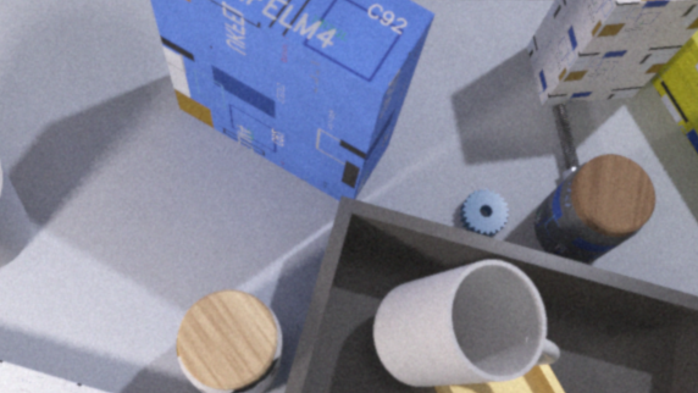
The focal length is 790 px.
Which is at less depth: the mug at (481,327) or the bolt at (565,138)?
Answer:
The closer one is the mug.
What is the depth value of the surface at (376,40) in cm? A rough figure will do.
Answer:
Its depth is about 45 centimeters.
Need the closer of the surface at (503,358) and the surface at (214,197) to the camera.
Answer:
That's the surface at (503,358).
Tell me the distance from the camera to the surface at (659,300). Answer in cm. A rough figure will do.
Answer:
It's 56 centimeters away.
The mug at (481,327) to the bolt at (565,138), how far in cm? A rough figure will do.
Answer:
About 19 centimeters, straight-line.
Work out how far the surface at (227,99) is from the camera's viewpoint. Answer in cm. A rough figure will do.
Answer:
Its depth is about 57 centimeters.
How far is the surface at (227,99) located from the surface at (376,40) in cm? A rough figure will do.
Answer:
approx 16 centimeters
